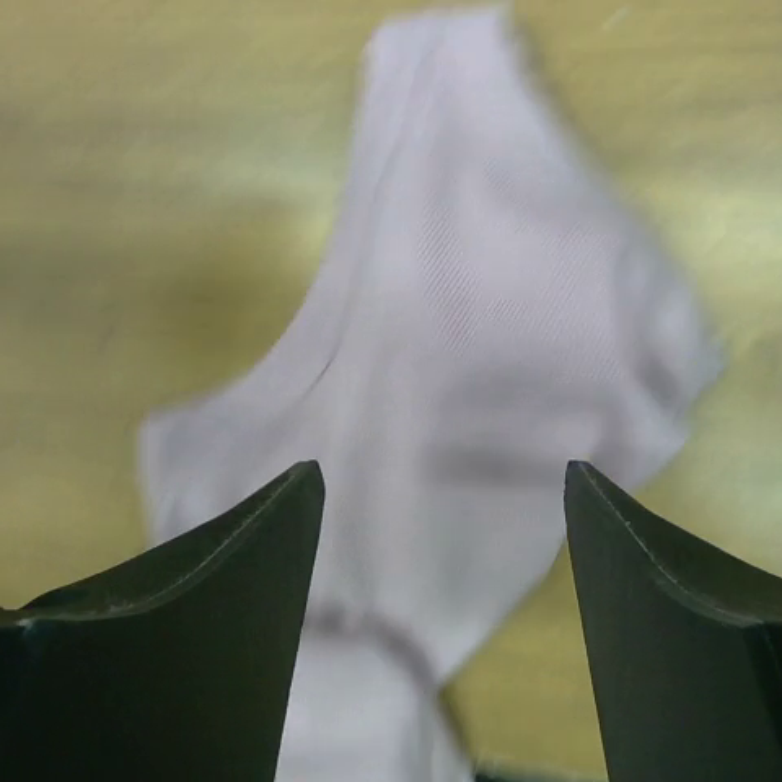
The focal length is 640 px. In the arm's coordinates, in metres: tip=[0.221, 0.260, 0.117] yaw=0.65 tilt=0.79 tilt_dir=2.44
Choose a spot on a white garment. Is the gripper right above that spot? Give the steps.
White garment: at (492, 329)
Where the gripper would land: (505, 419)
Offset right in the picture ≈ -0.005 m
Offset up in the picture ≈ 0.034 m
Picture right, in the arm's axes = (cos(yaw), sin(yaw)) = (cos(0.65), sin(0.65)) = (0.796, 0.605)
Picture up, in the arm's axes = (-sin(yaw), cos(yaw)) = (-0.605, 0.796)
Move = offset right * picture right + offset up * picture up = -0.005 * (0.796, 0.605) + 0.034 * (-0.605, 0.796) = (-0.025, 0.024) m
Target = tip + move = (0.221, 0.260) + (-0.025, 0.024) = (0.196, 0.284) m
Distance to move = sqrt((-0.025)^2 + 0.024^2) = 0.035 m
Lined up (within 0.02 m)? 0.035 >= 0.02, so no
